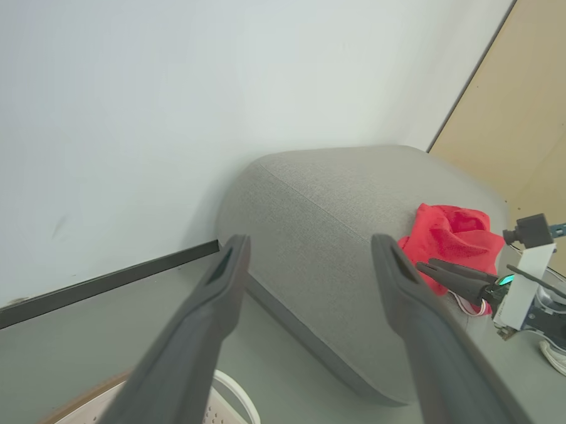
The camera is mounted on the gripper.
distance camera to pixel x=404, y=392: 50 centimeters
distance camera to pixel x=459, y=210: 54 centimeters
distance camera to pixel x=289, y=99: 71 centimeters
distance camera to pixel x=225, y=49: 52 centimeters
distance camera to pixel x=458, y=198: 72 centimeters
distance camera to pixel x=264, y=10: 52 centimeters
